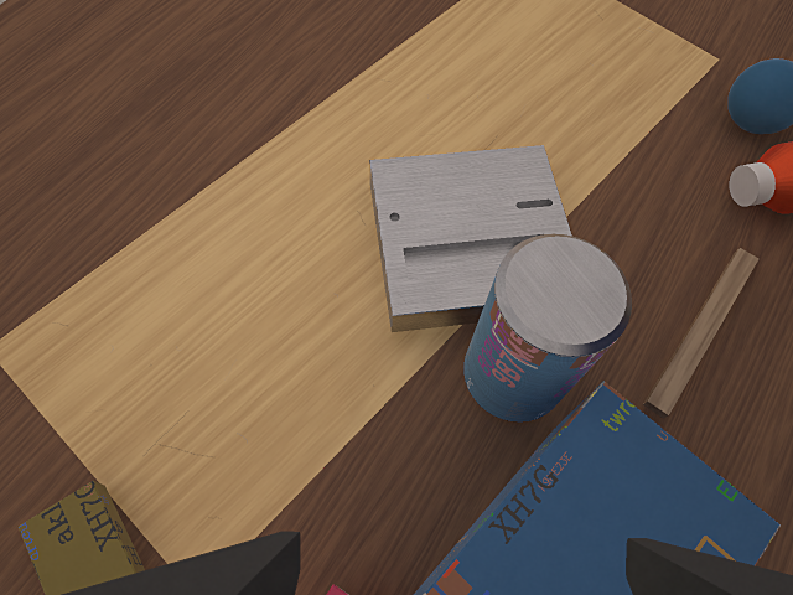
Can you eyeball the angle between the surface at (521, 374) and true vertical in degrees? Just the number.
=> 0
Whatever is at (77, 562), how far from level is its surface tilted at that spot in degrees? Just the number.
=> 0
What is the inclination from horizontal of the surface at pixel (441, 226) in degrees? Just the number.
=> 0
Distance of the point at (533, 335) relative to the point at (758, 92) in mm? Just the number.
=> 327
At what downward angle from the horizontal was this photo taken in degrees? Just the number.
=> 63
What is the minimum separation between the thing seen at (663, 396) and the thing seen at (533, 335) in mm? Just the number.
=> 52
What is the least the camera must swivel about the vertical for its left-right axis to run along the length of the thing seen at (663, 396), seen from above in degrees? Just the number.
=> 52
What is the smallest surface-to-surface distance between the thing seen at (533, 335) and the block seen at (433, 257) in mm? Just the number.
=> 6
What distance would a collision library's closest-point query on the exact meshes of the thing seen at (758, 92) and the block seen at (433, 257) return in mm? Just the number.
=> 163
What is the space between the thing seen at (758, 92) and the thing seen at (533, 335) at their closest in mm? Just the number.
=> 250
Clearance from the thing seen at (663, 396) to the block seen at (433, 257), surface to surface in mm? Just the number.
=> 66
